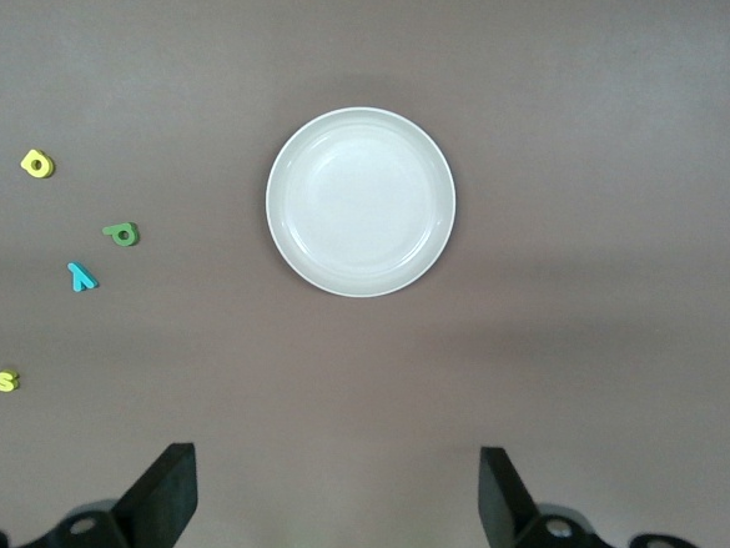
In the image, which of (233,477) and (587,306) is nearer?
(587,306)

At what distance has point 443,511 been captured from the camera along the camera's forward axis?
0.625m

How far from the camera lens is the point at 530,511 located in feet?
0.369

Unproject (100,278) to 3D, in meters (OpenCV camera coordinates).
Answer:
(-0.298, 0.006, 0.547)

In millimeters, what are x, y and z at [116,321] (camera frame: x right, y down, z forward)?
(-286, 55, 559)

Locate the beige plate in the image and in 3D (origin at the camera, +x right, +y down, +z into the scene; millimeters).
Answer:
(361, 201), at (-4, -78, 526)

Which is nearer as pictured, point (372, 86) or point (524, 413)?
point (372, 86)

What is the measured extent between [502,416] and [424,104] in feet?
1.248

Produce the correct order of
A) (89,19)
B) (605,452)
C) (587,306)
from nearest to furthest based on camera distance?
(89,19)
(587,306)
(605,452)

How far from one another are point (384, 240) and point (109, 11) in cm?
35.8

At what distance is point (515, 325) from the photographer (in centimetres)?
56.5

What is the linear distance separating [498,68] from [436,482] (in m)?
0.498

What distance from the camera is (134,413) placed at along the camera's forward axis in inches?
23.11

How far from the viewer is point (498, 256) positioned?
21.49 inches

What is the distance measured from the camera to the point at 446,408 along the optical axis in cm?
58.9

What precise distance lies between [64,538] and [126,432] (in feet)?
1.849

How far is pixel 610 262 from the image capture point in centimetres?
54.9

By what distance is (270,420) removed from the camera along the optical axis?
23.27 inches
